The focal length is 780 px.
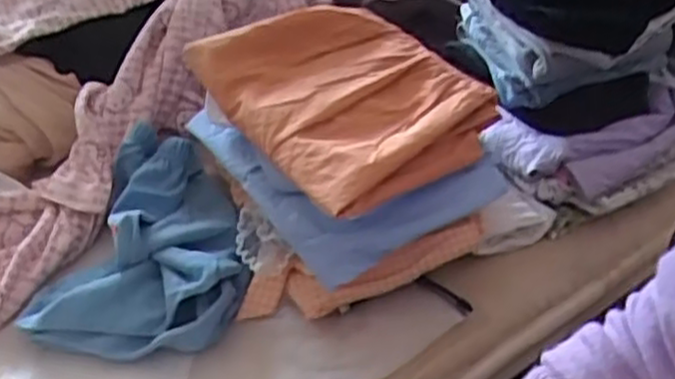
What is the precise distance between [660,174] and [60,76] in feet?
2.24

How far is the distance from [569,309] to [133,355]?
1.363 ft

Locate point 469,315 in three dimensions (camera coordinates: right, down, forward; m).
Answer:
(0.120, 0.114, 0.703)

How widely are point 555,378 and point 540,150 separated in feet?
1.18

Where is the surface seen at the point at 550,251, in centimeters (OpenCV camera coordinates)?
(21.3, 6.2, 77.7)

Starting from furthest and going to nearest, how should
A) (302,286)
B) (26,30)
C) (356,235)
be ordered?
(26,30), (302,286), (356,235)

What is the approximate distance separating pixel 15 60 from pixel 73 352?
37.7 centimetres

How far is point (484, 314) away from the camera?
0.71 meters

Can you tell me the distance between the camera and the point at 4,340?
726 millimetres

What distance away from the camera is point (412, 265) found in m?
0.72

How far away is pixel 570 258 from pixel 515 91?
178mm

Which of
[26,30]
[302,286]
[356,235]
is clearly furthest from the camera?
[26,30]

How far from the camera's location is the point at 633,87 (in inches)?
31.67

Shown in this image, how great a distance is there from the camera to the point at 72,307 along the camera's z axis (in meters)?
0.72

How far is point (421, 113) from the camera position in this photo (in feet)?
2.26

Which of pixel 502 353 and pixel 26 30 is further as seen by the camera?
pixel 26 30

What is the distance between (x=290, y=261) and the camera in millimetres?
738

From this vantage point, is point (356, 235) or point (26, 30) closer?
point (356, 235)

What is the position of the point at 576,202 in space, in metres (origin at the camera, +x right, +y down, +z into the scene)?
(0.241, 0.014, 0.781)

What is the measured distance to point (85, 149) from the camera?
82.9cm

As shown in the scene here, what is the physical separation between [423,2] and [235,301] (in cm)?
45.1

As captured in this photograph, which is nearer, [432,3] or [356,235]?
[356,235]

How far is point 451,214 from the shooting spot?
27.38 inches
